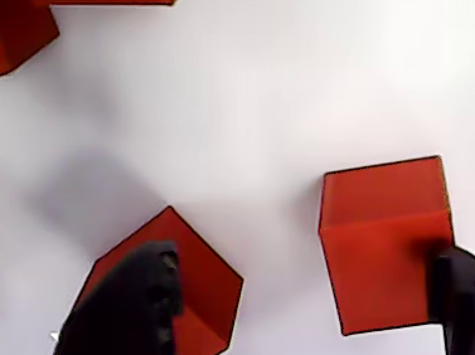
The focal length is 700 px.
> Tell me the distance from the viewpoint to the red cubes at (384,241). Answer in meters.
~0.111 meters.
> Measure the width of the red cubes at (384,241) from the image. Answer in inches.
~0.8 inches.
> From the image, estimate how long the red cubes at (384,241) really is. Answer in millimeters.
~30 millimeters.
